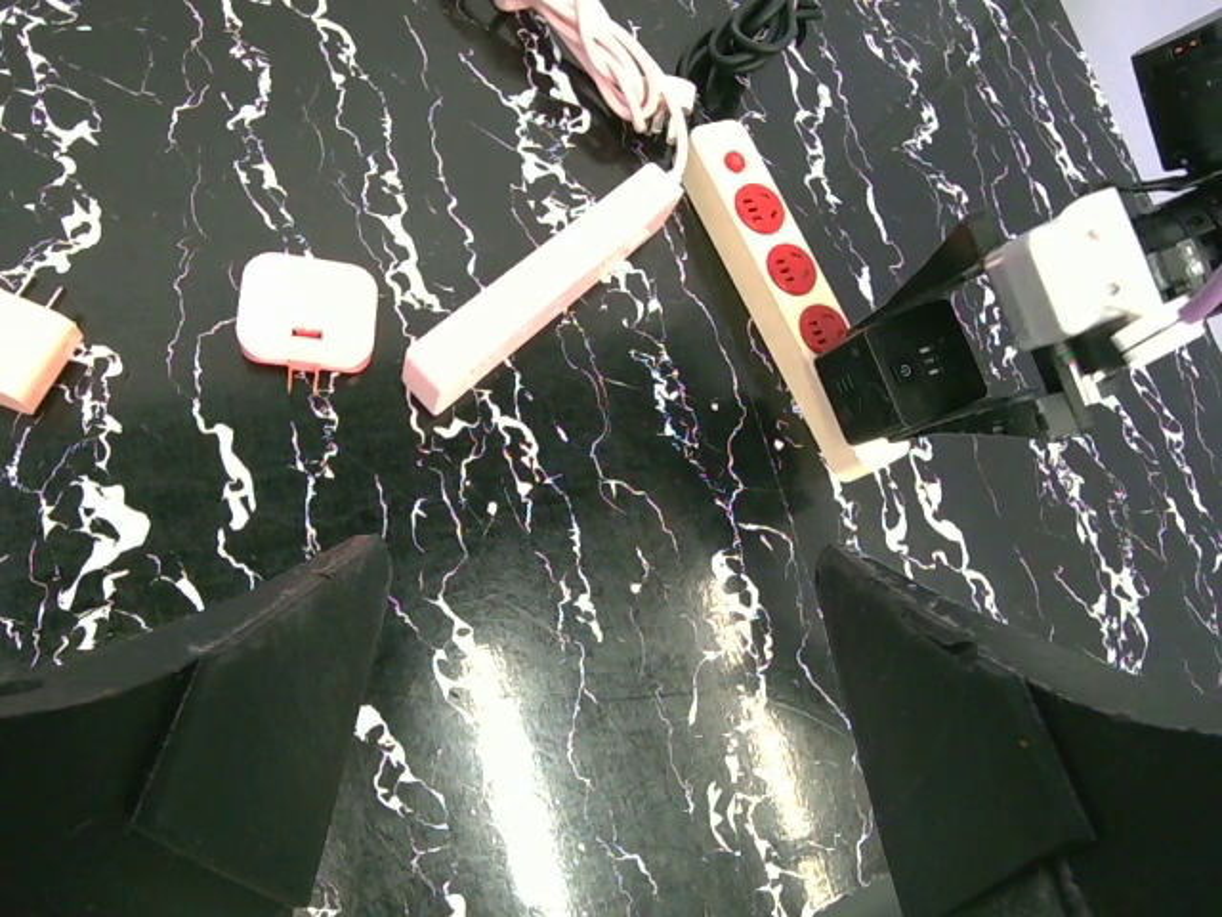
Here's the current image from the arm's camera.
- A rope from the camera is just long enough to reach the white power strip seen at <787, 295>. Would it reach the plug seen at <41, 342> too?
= yes
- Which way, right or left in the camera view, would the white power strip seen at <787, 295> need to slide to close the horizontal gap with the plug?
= left
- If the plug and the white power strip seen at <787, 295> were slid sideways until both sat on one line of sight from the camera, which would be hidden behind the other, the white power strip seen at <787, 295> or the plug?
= the white power strip
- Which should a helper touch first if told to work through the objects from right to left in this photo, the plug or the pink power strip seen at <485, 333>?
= the pink power strip
